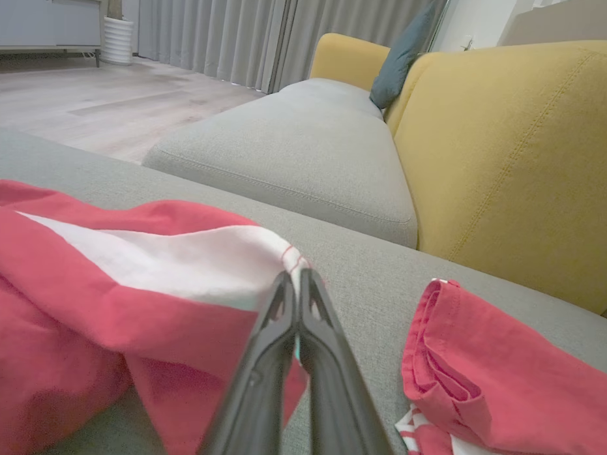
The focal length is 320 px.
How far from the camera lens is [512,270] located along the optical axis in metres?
0.51

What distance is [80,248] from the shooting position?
0.511ft

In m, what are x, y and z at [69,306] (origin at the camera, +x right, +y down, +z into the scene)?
(-0.096, 0.032, 0.125)

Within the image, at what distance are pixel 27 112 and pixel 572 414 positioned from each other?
207.2 centimetres

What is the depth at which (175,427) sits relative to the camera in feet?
0.41

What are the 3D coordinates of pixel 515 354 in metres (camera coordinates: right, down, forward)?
(0.147, 0.088, 0.217)

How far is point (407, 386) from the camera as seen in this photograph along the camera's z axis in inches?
7.53

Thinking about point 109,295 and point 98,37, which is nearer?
point 109,295

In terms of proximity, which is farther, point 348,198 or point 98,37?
point 98,37

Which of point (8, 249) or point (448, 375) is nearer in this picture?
point (8, 249)

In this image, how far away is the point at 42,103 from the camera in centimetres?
163.1

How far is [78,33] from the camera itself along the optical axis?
2389 mm

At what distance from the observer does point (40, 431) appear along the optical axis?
0.11 metres

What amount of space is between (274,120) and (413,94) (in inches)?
32.09

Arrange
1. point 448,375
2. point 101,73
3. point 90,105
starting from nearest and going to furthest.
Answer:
1. point 448,375
2. point 90,105
3. point 101,73

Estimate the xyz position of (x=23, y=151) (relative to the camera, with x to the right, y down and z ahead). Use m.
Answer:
(-0.346, -0.095, 0.387)

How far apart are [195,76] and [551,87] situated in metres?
3.58

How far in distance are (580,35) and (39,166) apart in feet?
4.23

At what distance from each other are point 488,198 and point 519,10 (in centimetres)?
142.8

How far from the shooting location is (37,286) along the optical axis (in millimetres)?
127

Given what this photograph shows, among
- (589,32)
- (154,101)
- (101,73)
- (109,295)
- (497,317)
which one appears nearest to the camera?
(109,295)

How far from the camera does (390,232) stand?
59.4 centimetres

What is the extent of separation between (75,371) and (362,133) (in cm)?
100.6
